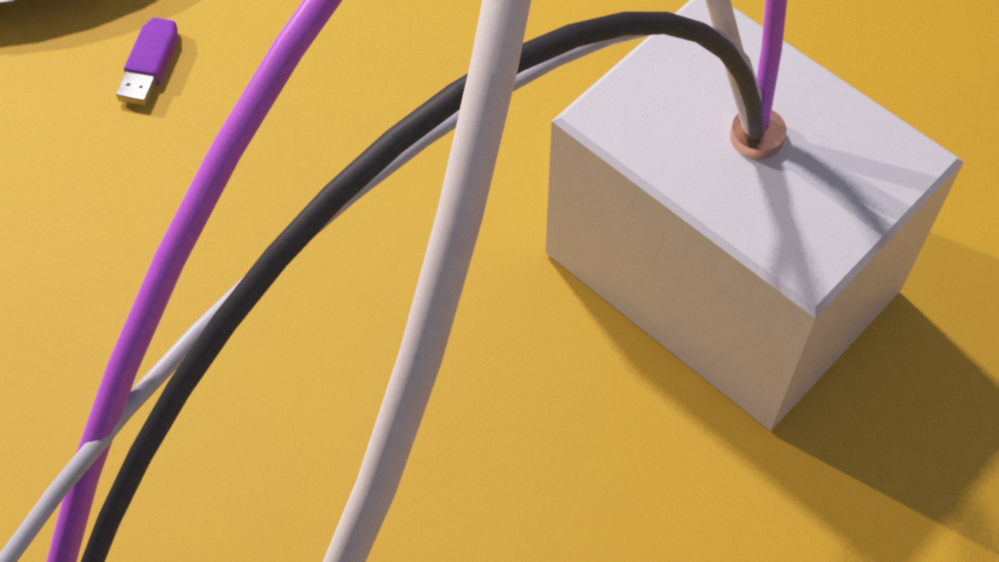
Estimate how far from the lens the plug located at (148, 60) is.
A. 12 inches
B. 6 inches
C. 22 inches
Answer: C
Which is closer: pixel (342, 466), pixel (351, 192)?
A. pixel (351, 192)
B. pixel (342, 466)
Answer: A
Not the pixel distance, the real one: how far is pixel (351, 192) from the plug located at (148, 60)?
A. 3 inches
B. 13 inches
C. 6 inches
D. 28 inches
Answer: B
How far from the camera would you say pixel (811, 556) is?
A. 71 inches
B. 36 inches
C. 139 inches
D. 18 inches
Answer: D
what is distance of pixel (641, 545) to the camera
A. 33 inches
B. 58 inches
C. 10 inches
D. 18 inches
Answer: D
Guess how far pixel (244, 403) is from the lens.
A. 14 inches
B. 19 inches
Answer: B
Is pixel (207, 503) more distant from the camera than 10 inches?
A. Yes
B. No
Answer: A
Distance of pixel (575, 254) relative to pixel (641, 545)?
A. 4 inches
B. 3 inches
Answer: A
